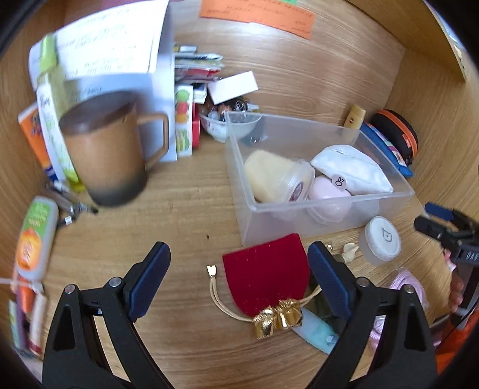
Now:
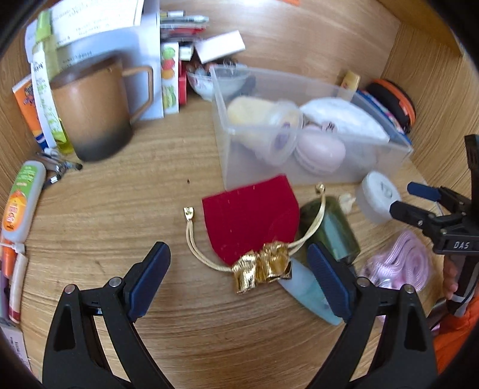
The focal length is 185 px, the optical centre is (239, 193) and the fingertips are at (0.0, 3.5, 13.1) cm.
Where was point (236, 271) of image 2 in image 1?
[256, 322]
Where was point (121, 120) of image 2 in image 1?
[137, 169]
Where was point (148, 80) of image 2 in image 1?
[163, 128]
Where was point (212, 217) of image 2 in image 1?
[232, 273]
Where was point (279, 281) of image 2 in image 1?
[292, 328]
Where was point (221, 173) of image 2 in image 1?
[238, 229]
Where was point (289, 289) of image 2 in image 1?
[300, 332]
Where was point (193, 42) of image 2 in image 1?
[207, 83]
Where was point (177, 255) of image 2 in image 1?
[203, 306]
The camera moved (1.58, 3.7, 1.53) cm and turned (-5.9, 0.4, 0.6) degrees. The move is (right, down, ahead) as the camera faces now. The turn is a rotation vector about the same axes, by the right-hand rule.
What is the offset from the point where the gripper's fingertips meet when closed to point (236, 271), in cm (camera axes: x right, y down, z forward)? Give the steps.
In image 1: (256, 322)
Lens distortion: too large to triangulate
Depth by eye ≈ 11.2 cm
Right of the camera ≈ -0.2 cm
Down from the camera ≈ 5.0 cm
From the fingertips = (right, down, depth) - fingertips = (-0.2, 5.0, 11.2) - (0.0, 3.5, 13.1) = (-0.2, 1.5, -1.9) cm
Would closing now pinch that exact spot? yes
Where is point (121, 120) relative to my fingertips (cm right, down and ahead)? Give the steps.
In image 1: (137, 169)
Lens distortion: too large to triangulate
Depth by eye ≈ 16.4 cm
Right of the camera ≈ -13.2 cm
Down from the camera ≈ -8.2 cm
From the fingertips = (right, down, depth) - fingertips = (-13.2, -8.2, 16.4) - (0.0, 3.5, 13.1) = (-13.2, -11.7, 3.3) cm
Would closing now pinch that exact spot? no
